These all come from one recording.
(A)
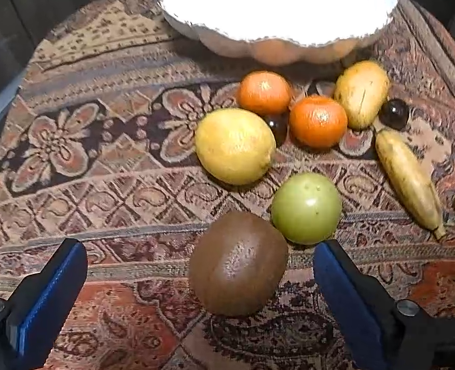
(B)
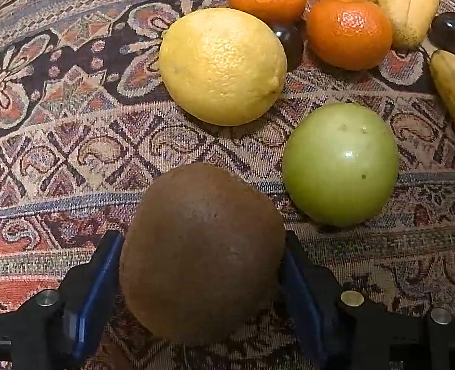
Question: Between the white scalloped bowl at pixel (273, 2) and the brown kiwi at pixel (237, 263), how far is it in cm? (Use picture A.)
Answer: Straight line: 35.0 centimeters.

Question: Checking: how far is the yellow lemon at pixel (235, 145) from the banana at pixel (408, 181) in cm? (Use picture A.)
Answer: That's roughly 13.8 centimeters.

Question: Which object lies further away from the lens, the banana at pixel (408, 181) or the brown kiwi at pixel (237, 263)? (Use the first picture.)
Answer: My answer is the banana.

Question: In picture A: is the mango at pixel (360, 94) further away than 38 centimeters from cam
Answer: no

